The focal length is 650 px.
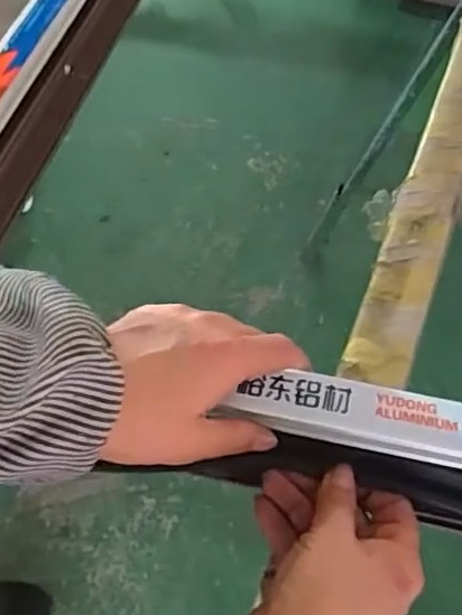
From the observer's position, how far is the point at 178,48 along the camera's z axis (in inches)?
76.51

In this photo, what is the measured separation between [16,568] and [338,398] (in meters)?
0.976

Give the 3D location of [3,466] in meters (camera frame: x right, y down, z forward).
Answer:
(-0.097, 0.068, 0.293)

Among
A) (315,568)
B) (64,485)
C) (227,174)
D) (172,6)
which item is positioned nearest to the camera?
(315,568)

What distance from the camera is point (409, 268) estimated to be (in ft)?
1.512

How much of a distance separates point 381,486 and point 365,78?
155.4cm

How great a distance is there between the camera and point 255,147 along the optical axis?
1.659 metres

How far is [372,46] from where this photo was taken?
174.3 cm

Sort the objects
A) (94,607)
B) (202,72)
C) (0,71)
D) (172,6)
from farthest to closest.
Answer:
(172,6)
(202,72)
(94,607)
(0,71)

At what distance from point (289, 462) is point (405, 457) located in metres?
0.062

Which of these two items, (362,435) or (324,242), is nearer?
(362,435)

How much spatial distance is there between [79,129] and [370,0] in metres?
0.953

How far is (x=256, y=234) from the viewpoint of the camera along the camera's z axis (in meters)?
1.518

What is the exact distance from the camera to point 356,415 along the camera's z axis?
0.340 meters

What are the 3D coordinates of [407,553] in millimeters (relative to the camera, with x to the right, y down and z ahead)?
(86, 120, 319)

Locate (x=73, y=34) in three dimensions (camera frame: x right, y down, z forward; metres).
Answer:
(-0.138, -0.240, 0.572)

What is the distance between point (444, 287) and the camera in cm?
142.5

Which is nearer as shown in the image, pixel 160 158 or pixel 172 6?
pixel 160 158

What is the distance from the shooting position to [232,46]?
1888mm

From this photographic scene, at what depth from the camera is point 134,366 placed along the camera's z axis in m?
0.310

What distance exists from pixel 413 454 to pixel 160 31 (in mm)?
1900

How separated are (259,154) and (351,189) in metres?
0.447

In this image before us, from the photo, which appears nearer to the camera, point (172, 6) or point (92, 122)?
point (92, 122)
